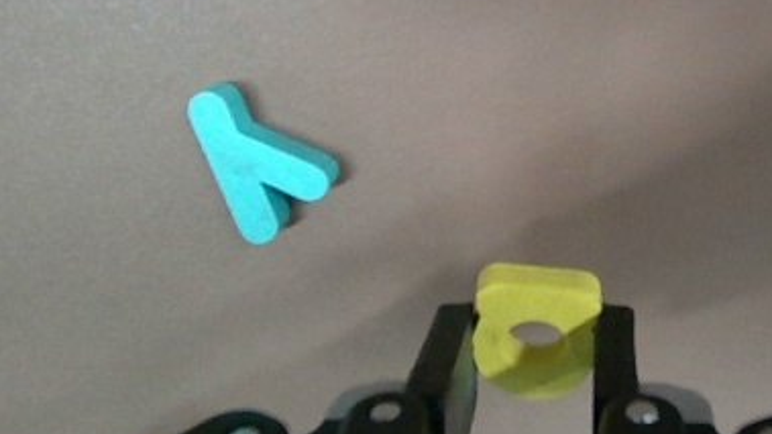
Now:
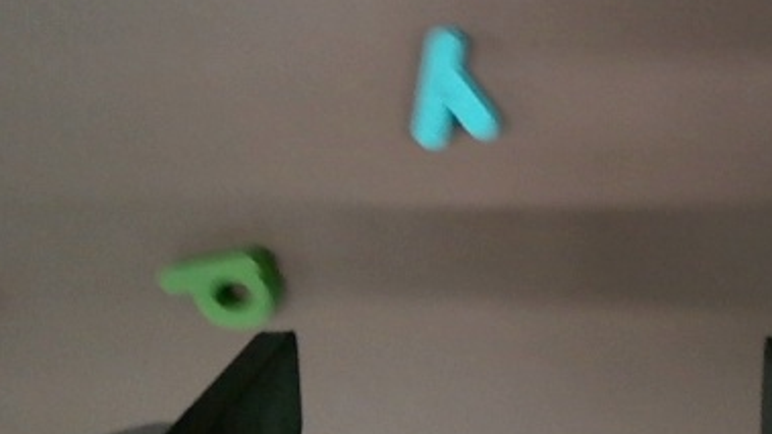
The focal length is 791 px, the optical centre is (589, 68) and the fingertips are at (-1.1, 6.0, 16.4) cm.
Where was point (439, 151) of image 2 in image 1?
[283, 240]
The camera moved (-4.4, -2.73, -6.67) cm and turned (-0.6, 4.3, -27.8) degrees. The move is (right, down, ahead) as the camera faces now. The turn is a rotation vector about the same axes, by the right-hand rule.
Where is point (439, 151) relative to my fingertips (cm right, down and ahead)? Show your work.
Same point in image 1: (283, 240)
Lens distortion: small
With the camera's turn undone = (283, 240) rotated by (0.6, -4.3, 27.8) degrees = (170, 55)
Parallax in x = 170 - 439 = -269 px
Pixels from centre = 170 - 589 = -419 px
Depth = (focal length * move right - pixels from centre * move ahead) / parallax = (791 * (-4.4) - (-419) * (-6.67)) / (-269) = (-3480.4 - 2794.73) / (-269) = -6275.13 / (-269) = 23.3 cm
Right of the camera = (x - centre x) * depth / focal length = (439 - 589) * 23.3 / 791 = -4.4 cm
Down from the camera = (y - centre y) * depth / focal length = (151 - 68) * 23.3 / 791 = 2.4 cm
Offset = (right, down, depth) - fingertips = (-4.4, 2.4, 23.3) - (-1.1, 6.0, 16.4) = (-3.3, -3.6, 6.9) cm
Is that point where the fingertips would close? no
